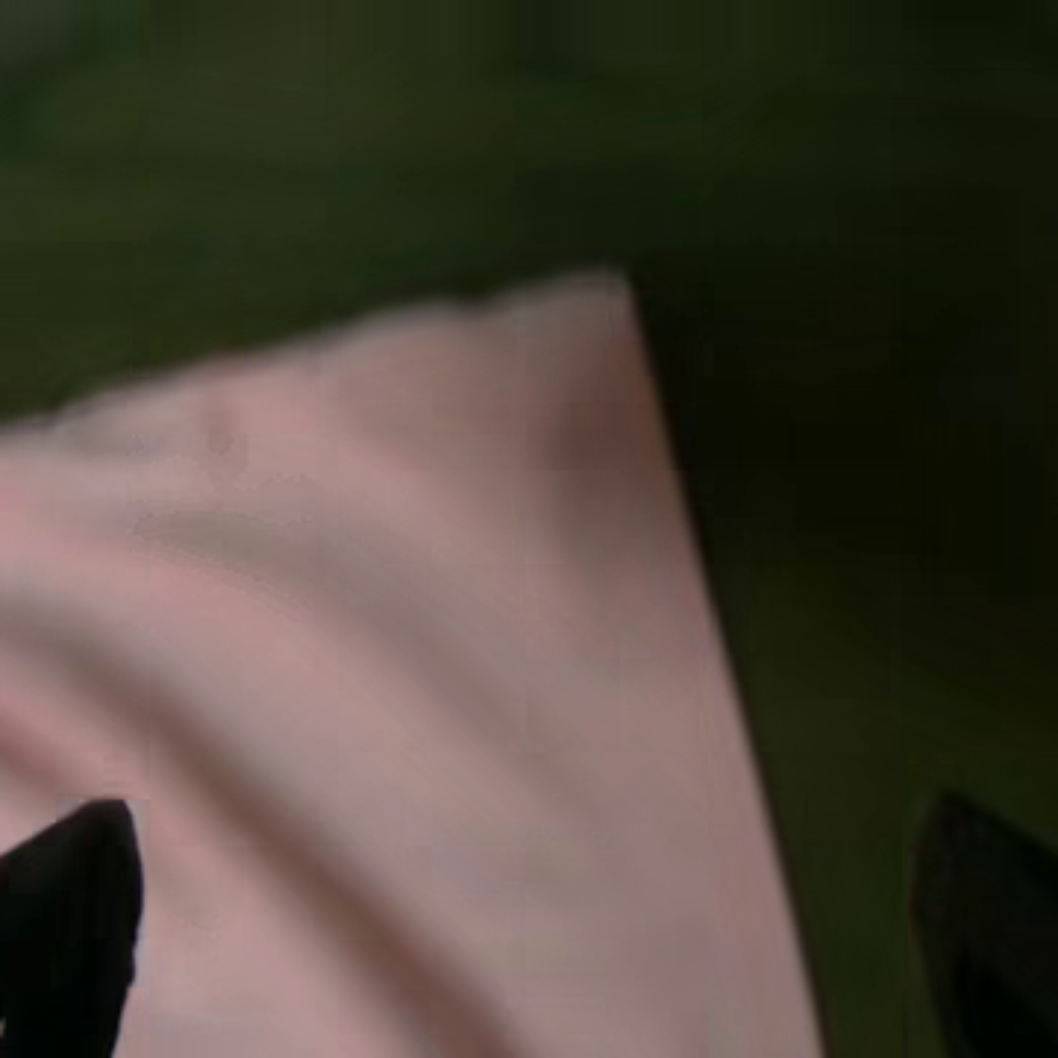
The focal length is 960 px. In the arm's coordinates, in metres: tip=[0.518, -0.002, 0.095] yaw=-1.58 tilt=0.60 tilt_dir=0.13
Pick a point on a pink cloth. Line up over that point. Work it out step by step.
Pink cloth: at (286, 601)
Going straight down, the gripper lands at: (566, 781)
Error right in the picture: about -0.058 m
Error up in the picture: about 0.036 m
Picture right, in the arm's axes = (cos(yaw), sin(yaw)) = (cos(-1.58), sin(-1.58)) = (-0.009, -1.000)
Picture up, in the arm's axes = (-sin(yaw), cos(yaw)) = (1.000, -0.009)
Move = error right * picture right + error up * picture up = -0.058 * (-0.009, -1.000) + 0.036 * (1.000, -0.009) = (0.037, 0.058) m
New position = tip + move = (0.518, -0.002) + (0.037, 0.058) = (0.555, 0.056) m
Distance to move = sqrt(0.037^2 + 0.058^2) = 0.069 m
Lined up already (within 0.02 m)? 0.069 >= 0.02, so no
